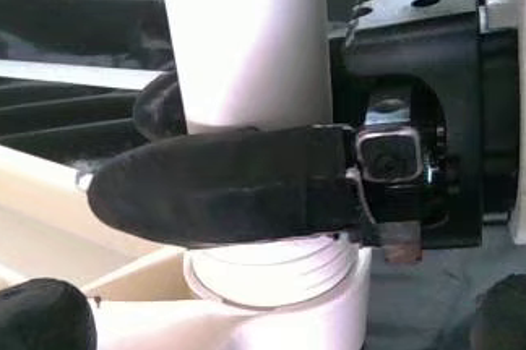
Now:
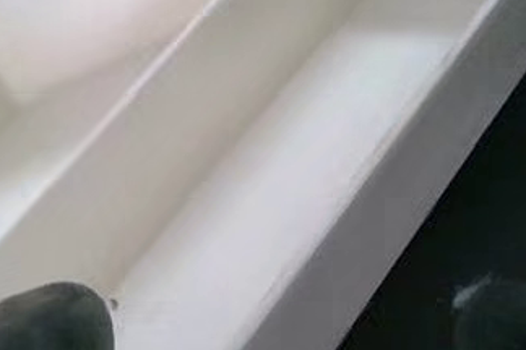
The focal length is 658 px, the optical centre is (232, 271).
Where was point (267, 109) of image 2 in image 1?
out of view
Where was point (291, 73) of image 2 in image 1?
out of view
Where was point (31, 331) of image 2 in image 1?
on the gripper
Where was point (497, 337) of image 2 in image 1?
on the gripper
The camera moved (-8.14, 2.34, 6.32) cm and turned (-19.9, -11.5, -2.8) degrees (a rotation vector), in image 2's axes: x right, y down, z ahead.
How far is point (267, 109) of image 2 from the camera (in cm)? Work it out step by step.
Same point in image 1: out of view, so can't triangulate
Depth by eye ~ 18.8 cm
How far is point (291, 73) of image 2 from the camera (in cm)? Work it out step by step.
Same point in image 1: out of view, so can't triangulate
Depth by eye ~ 19.0 cm
